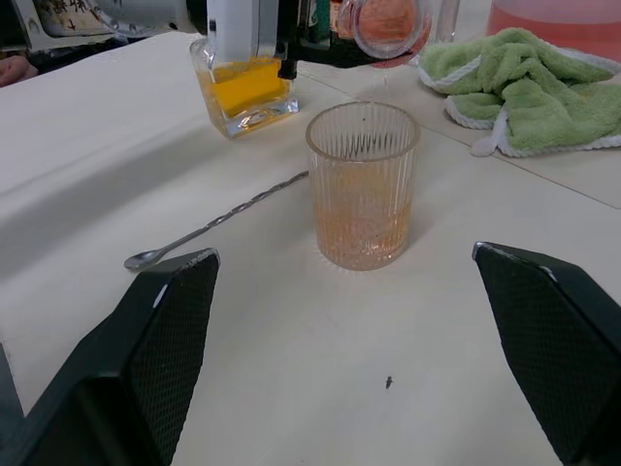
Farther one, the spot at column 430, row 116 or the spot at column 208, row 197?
Between the spot at column 430, row 116 and the spot at column 208, row 197, the object deeper in the scene is the spot at column 430, row 116.
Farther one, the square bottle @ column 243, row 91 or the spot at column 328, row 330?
Between the square bottle @ column 243, row 91 and the spot at column 328, row 330, the object deeper in the scene is the square bottle @ column 243, row 91.
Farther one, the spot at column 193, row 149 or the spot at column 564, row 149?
Between the spot at column 193, row 149 and the spot at column 564, row 149, the object deeper in the scene is the spot at column 193, row 149.
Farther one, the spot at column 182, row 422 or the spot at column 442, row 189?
Between the spot at column 182, row 422 and the spot at column 442, row 189, the object deeper in the scene is the spot at column 442, row 189.
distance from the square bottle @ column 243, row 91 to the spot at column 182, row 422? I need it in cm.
Straight-line distance, the square bottle @ column 243, row 91 to the spot at column 182, row 422: 36.2 centimeters.
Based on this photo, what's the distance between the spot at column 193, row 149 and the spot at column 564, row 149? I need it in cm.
The Euclidean distance from the spot at column 193, row 149 to the spot at column 564, row 149 measures 35.4 centimeters.
